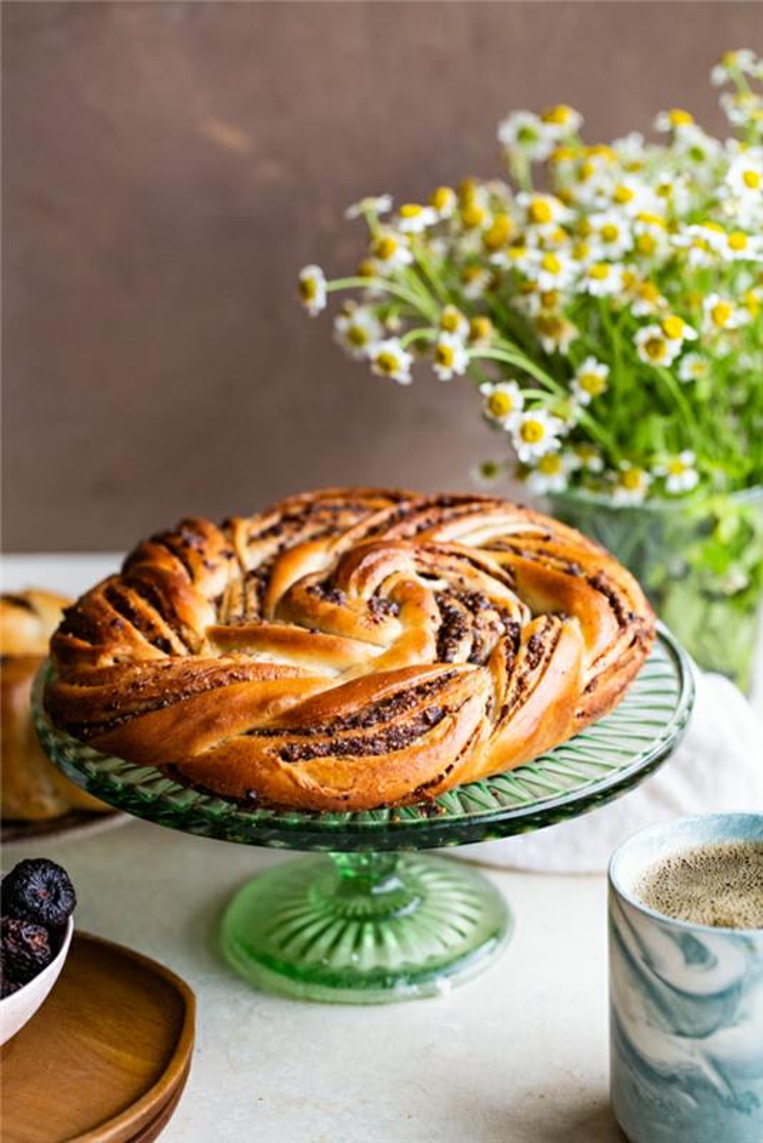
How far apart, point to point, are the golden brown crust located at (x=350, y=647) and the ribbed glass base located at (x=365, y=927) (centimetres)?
16.1 centimetres

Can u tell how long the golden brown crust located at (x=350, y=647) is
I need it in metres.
0.225 metres

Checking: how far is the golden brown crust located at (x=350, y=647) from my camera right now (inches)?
33.8 inches

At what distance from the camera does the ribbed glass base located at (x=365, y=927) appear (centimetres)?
96.4 centimetres

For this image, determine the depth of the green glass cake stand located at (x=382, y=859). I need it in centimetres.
97.6 centimetres

